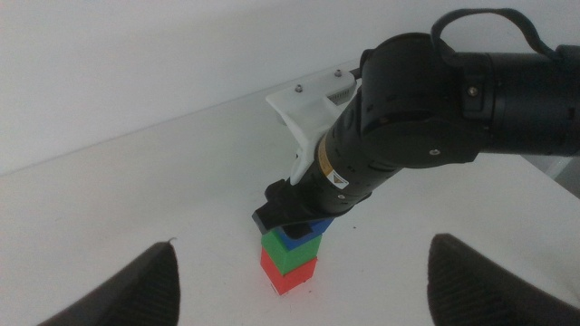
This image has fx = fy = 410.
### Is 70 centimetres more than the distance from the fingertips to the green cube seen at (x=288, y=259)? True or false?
true

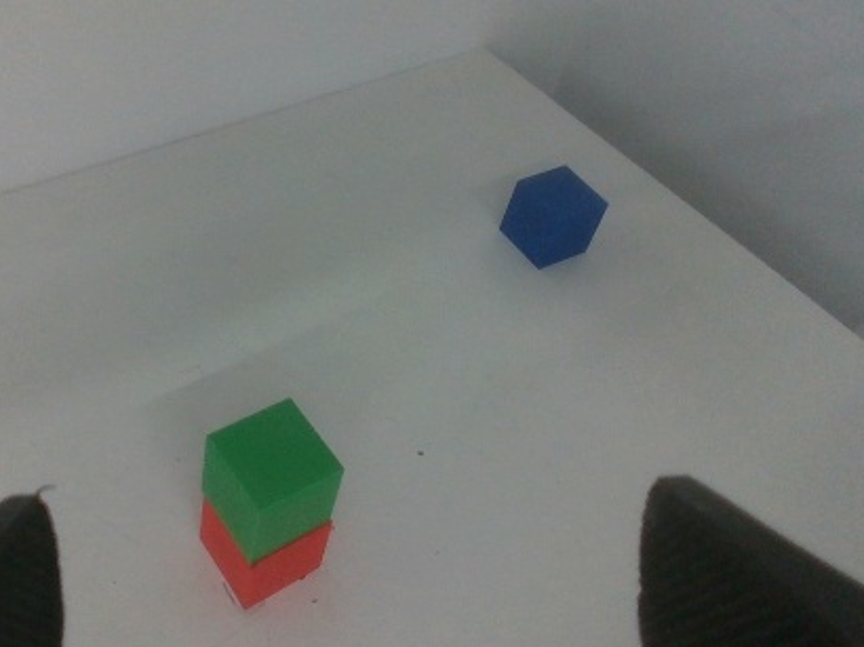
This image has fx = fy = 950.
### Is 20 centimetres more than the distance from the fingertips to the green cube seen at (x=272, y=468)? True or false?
false

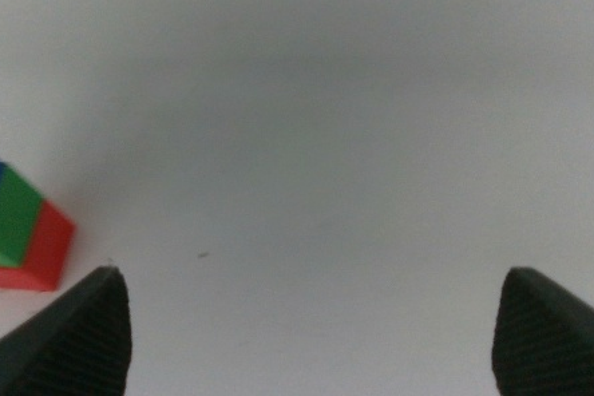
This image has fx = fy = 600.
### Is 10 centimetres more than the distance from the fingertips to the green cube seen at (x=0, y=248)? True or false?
false

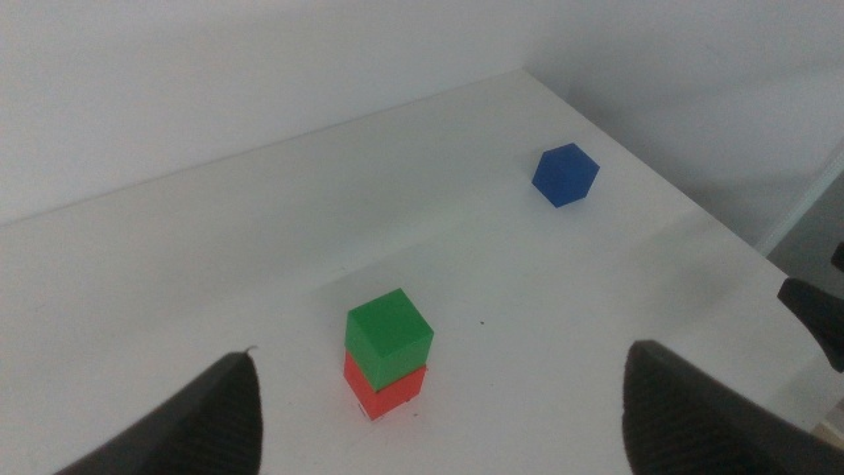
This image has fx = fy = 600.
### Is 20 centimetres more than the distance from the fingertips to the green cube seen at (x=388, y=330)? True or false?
false

